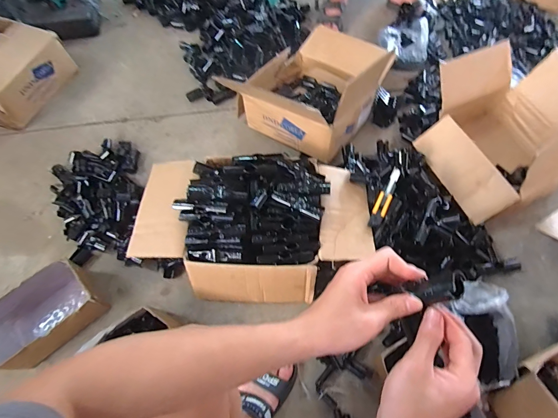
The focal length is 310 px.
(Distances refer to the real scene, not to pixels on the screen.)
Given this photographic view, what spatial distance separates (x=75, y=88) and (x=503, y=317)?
1.515 m

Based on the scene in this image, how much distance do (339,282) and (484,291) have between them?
567 millimetres

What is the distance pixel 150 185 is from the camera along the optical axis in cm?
83.9

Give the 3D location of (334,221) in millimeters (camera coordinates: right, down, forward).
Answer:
(142, 32, 771)

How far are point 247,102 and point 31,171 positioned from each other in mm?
744

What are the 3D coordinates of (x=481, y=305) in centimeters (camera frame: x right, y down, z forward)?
(45.9, 21.8, 66.3)

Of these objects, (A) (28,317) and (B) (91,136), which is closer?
(A) (28,317)

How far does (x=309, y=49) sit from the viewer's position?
1.091 meters

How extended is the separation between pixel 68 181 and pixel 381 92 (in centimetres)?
101.9

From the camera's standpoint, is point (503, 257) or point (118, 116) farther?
point (118, 116)

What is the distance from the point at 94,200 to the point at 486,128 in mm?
1272

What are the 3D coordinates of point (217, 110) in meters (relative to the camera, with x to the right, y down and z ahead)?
(-0.208, -0.343, 1.128)

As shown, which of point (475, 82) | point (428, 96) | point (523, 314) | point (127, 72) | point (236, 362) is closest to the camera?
point (236, 362)

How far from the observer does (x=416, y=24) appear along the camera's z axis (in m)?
1.185

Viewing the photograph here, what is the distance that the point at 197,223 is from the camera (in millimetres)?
751

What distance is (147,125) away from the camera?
1.128 meters

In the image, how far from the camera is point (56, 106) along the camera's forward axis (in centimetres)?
119.8

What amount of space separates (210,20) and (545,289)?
4.970 ft

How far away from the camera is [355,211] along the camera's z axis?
79.4 cm

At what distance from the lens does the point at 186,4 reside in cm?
132.4

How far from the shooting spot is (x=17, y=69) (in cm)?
106.6

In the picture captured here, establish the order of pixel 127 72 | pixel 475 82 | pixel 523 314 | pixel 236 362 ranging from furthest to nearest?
1. pixel 127 72
2. pixel 475 82
3. pixel 523 314
4. pixel 236 362

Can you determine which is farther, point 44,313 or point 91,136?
point 91,136
